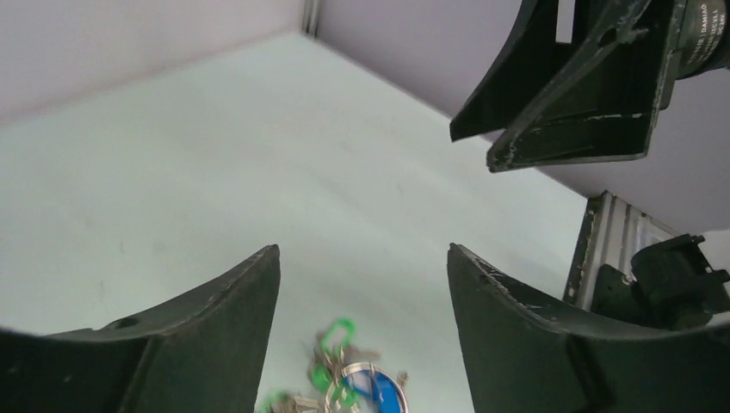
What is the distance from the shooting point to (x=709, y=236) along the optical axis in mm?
394

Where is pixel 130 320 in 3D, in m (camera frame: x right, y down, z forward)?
(-0.050, 0.024, 0.078)

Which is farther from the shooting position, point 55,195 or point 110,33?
point 110,33

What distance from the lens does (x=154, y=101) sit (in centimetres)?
55.3

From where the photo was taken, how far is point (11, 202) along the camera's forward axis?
39.4 centimetres

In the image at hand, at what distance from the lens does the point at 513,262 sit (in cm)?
53.0

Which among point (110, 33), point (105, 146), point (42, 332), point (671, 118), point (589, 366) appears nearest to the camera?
point (589, 366)

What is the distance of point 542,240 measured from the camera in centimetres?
57.8

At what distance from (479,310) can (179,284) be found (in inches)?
14.28

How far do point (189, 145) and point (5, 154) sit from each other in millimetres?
196

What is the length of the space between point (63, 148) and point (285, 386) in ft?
1.318

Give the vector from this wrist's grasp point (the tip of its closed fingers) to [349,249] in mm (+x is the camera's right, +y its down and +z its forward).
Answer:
(-22, 34, 321)

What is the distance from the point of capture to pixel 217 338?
8.6 centimetres

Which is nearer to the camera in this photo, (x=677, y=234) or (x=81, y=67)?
(x=81, y=67)

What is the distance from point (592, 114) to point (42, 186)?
0.535 meters

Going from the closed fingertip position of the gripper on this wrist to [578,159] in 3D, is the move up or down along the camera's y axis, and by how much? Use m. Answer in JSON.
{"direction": "up", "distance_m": 0.045}

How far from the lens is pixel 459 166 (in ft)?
2.122

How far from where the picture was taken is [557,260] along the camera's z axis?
1.831ft

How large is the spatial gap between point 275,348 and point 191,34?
1.747 ft

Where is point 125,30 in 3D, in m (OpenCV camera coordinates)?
(-0.344, -0.250, 0.520)

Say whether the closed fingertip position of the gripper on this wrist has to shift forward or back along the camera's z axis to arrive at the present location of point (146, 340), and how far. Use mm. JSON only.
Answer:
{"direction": "back", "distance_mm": 90}

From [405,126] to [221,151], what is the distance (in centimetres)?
32.6

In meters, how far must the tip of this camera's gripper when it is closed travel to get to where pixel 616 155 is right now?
0.153

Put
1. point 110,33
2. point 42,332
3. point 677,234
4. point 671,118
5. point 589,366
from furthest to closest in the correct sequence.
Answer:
1. point 677,234
2. point 671,118
3. point 110,33
4. point 42,332
5. point 589,366

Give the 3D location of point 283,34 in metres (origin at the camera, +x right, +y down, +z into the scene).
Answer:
(-0.180, -0.370, 0.792)

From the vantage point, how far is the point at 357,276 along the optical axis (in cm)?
44.7
